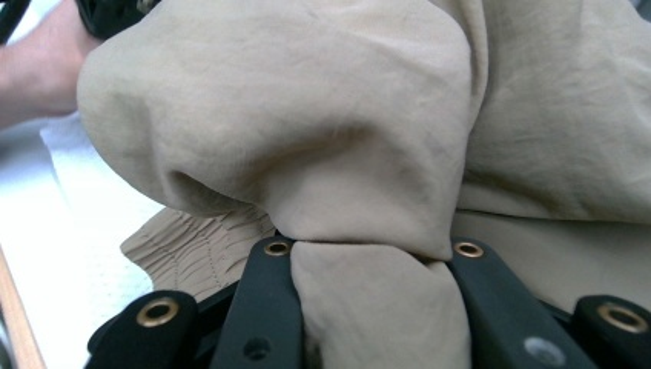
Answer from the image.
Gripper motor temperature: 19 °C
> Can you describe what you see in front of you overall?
A large piece of tan fabric fills most of the view, with part of it bunched between black gripper fingers that have brass-coloured ringed holes. It lies over a white surface, and part of a person's arm shows at the upper left.
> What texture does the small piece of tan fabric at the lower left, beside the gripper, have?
It is gathered into many fine, crinkled folds.
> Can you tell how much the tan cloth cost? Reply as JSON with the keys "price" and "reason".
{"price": null, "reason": "The price of the cloth can't be told from a photo."}
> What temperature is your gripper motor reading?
My gripper motor is reading 19 °C.
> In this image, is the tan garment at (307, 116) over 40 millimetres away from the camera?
yep
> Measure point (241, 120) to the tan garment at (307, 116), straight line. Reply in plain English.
It's about 14 millimetres.
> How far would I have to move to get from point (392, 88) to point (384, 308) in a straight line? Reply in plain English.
Roughly 45 millimetres.
